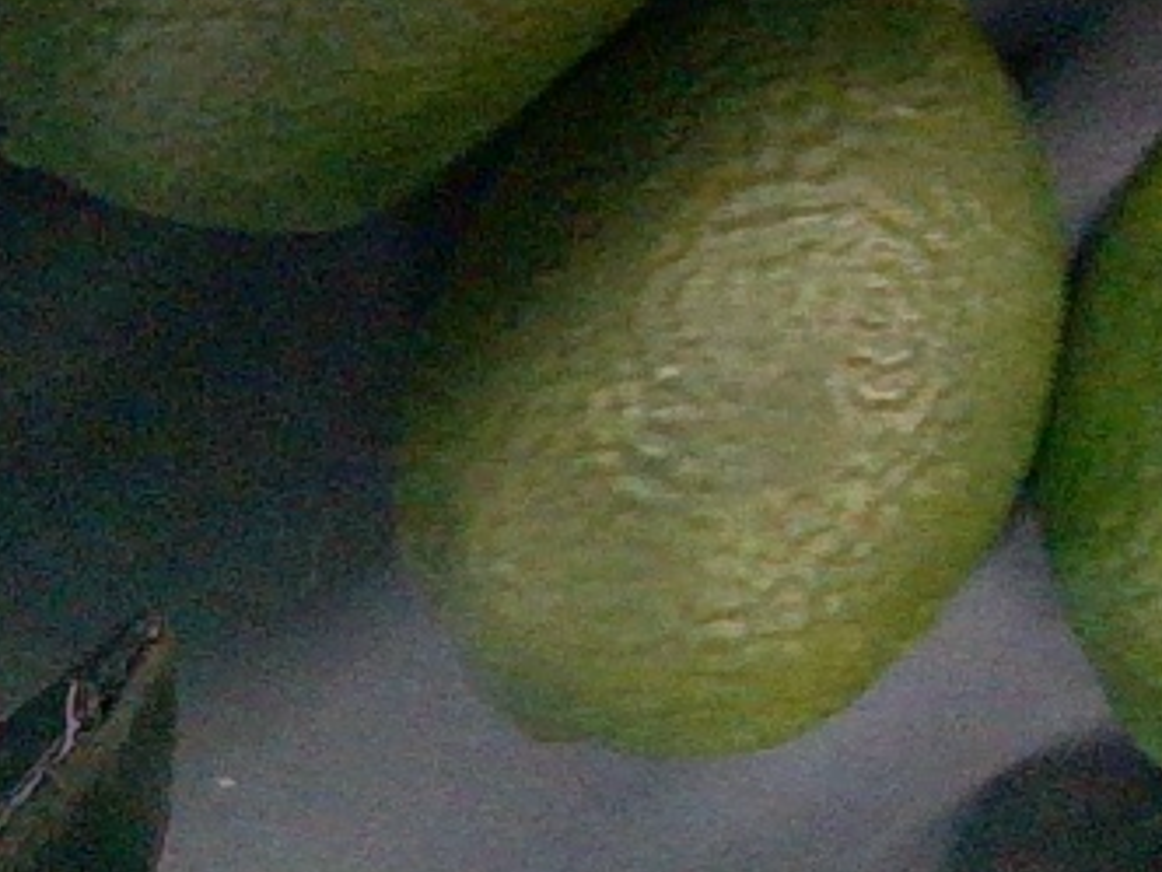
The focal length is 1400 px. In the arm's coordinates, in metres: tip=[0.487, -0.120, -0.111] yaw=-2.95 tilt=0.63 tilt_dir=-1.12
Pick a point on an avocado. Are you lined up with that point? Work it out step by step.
Avocado: pixel (736, 362)
Where the gripper would land if lowered straight down: (781, 624)
Offset right in the picture ≈ -0.004 m
Offset up in the picture ≈ 0.025 m
Picture right, in the arm's axes = (cos(yaw), sin(yaw)) = (cos(-2.95), sin(-2.95)) = (-0.982, -0.190)
Picture up, in the arm's axes = (-sin(yaw), cos(yaw)) = (0.190, -0.982)
Move = offset right × picture right + offset up × picture up = -0.004 × (-0.982, -0.190) + 0.025 × (0.190, -0.982) = (0.009, -0.024) m
New position = tip + move = (0.487, -0.120) + (0.009, -0.024) = (0.496, -0.144) m
Distance to move = √(0.009² + (-0.024)²) = 0.026 m
Lined up (within 0.02 m)? 0.026 ≥ 0.02, so no
